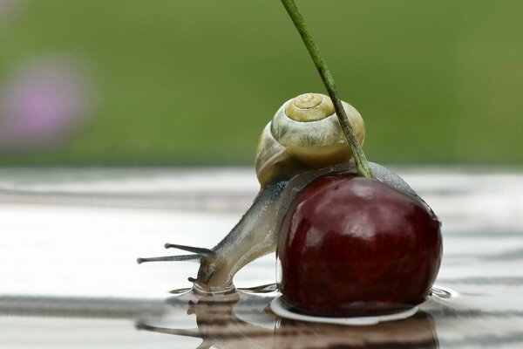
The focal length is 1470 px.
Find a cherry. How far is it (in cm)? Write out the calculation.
Location: (357, 248)
Opposite edges: (277, 251), (441, 244)
Size in the image = sqrt((441 - 277)^2 + (251 - 244)^2) = 164 px
Actual size: about 2.3 cm
Distance from the camera = focal length * actual size / size in the image = 1470 * 2.3 / 164 = 20.6 cm
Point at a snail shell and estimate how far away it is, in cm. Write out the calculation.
Location: (304, 138)
Opposite edges: (255, 165), (356, 110)
Size in the image = sqrt((356 - 255)^2 + (165 - 110)^2) = 115 px
Actual size: about 1.7 cm
Distance from the camera = focal length * actual size / size in the image = 1470 * 1.7 / 115 = 21.7 cm
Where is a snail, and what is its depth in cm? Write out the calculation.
Location: (281, 182)
Opposite edges: (195, 287), (352, 106)
Size in the image = sqrt((352 - 195)^2 + (287 - 106)^2) = 240 px
Actual size: about 3.7 cm
Distance from the camera = focal length * actual size / size in the image = 1470 * 3.7 / 240 = 22.7 cm
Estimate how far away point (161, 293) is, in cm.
22.2
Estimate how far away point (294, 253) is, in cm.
20.8
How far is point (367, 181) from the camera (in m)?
0.21
